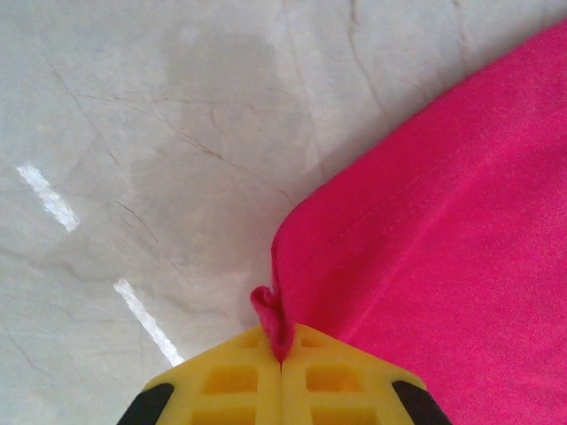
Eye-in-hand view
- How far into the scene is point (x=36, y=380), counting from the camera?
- about 0.11 m
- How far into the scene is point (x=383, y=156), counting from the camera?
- about 0.10 m
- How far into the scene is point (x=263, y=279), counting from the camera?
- about 0.11 m
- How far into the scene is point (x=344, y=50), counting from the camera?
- about 0.09 m
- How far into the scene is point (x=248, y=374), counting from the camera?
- about 0.07 m
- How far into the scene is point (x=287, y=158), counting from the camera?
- about 0.10 m
